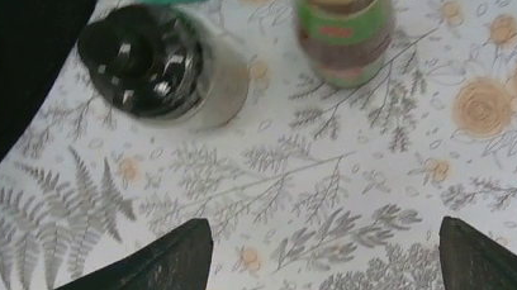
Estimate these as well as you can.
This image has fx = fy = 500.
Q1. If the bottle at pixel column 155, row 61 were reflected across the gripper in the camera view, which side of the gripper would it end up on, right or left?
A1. right

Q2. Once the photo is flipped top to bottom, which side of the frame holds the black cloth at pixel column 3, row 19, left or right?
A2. left

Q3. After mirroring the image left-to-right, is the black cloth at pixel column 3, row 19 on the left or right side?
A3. right

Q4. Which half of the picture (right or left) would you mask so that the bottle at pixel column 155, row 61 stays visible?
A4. right

